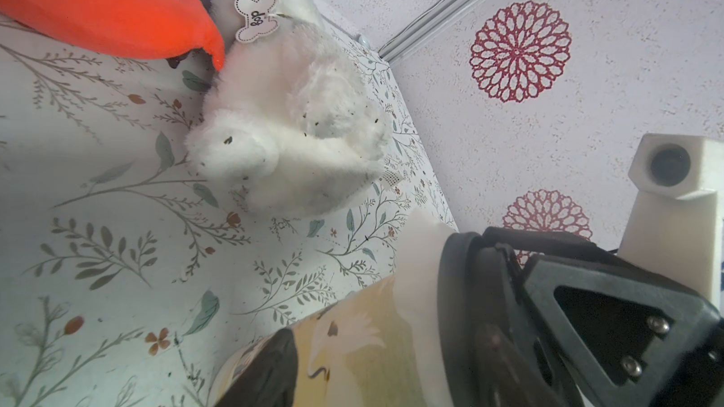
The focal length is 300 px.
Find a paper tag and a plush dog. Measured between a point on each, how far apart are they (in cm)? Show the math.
Paper tag: pixel (262, 21), depth ≈ 24.0 cm
Plush dog: pixel (292, 136), depth ≈ 22.1 cm
Offset in the image plane ≈ 9.2 cm
Depth offset = 24.0 − 22.1 = 1.9 cm
Distance = √(offset in the image plane² + depth offset²) = √(9.2² + 1.9²) = 9.4 cm
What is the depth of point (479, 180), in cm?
72.4
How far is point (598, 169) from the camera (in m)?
0.606
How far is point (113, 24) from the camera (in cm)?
16.1
